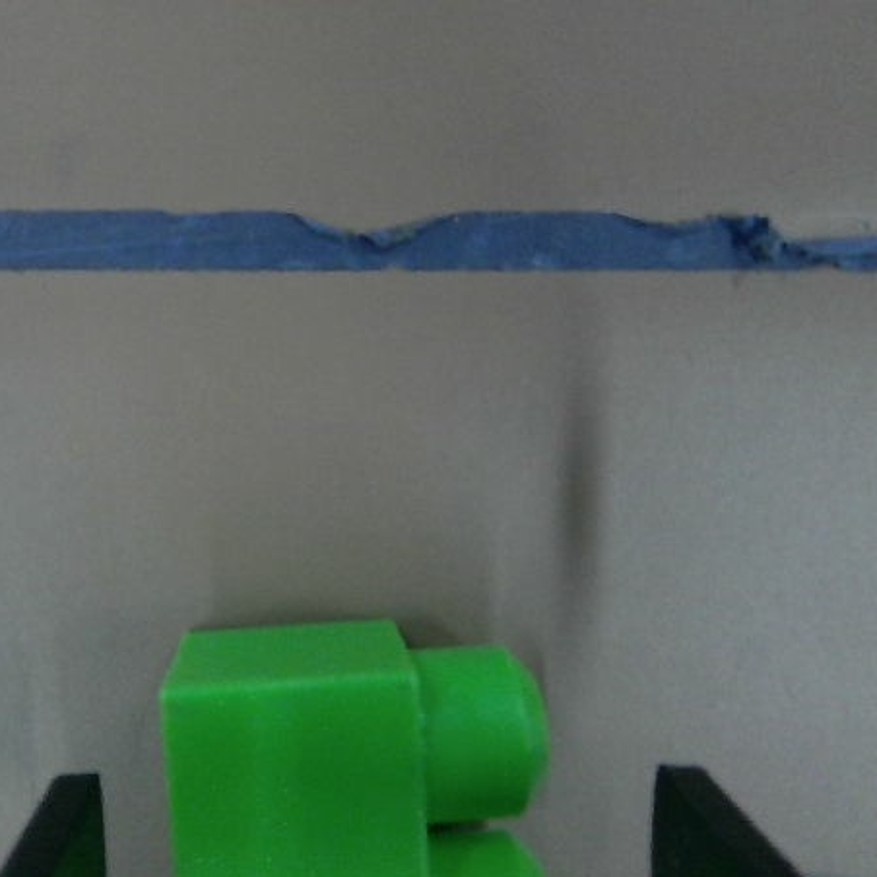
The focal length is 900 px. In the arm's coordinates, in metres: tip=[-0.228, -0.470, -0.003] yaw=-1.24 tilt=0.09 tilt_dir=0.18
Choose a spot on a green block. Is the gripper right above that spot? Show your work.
Green block: at (326, 742)
Where the gripper would land: (373, 790)
Gap right in the image ≈ -0.009 m
Gap up in the image ≈ 0.018 m
Image right, in the arm's axes = (cos(yaw), sin(yaw)) = (cos(-1.24), sin(-1.24)) = (0.325, -0.946)
Image up, in the arm's axes = (-sin(yaw), cos(yaw)) = (0.946, 0.325)
Move = gap right * image right + gap up * image up = -0.009 * (0.325, -0.946) + 0.018 * (0.946, 0.325) = (0.014, 0.014) m
New position = tip + move = (-0.228, -0.470) + (0.014, 0.014) = (-0.214, -0.456) m
Distance to move = sqrt(0.014^2 + 0.014^2) = 0.01980 m
Lined up (within 0.02 m)? 0.01980 < 0.02, so yes
